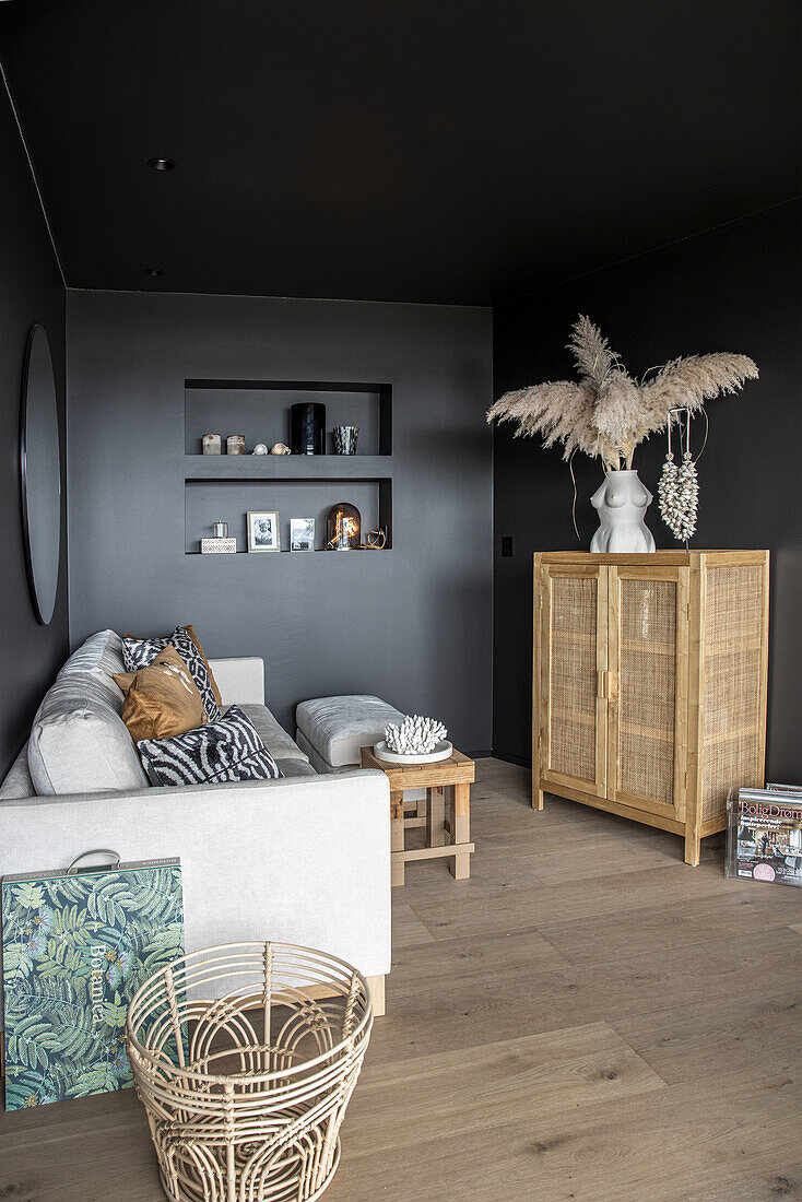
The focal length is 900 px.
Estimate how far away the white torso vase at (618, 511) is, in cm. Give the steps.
Opposite edges: (623, 470), (623, 553)
Physical size ≈ 35.5 cm
Apparent size = 553 - 470 = 83 px
Depth = focal length * physical size / apparent size = 900 * 35.5 / 83 = 384.9 cm
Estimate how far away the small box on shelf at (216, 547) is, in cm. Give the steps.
Opposite edges: (199, 546), (236, 545)
Physical size ≈ 19.4 cm
Apparent size = sqrt((236 - 199)^2 + (546 - 545)^2) = 37 px
Depth = focal length * physical size / apparent size = 900 * 19.4 / 37 = 471.9 cm
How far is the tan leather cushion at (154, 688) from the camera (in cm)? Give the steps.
Opposite edges: (163, 650), (200, 726)
Physical size ≈ 24.8 cm
Apparent size = sqrt((200 - 163)^2 + (726 - 650)^2) = 85 px
Depth = focal length * physical size / apparent size = 900 * 24.8 / 85 = 262.6 cm
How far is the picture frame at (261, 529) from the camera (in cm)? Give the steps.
Opposite edges: (263, 511), (263, 552)
Physical size ≈ 21.7 cm
Apparent size = 552 - 511 = 41 px
Depth = focal length * physical size / apparent size = 900 * 21.7 / 41 = 476.3 cm
